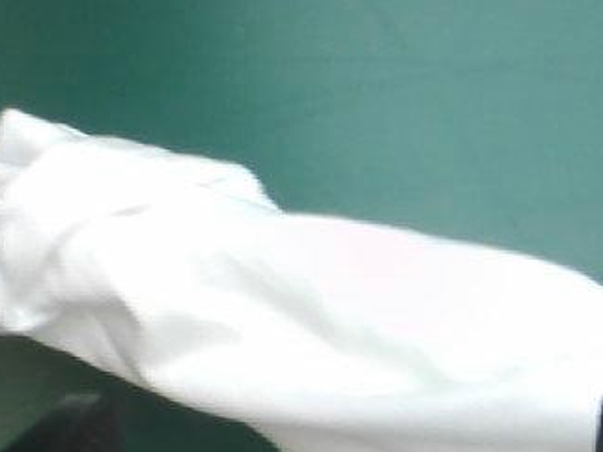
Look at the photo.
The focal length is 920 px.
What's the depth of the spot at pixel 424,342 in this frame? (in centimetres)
24.1
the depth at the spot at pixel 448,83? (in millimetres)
267
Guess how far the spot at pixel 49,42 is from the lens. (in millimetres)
273
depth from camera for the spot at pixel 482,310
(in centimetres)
24.7
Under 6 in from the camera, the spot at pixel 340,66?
no
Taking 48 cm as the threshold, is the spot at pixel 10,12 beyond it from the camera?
no
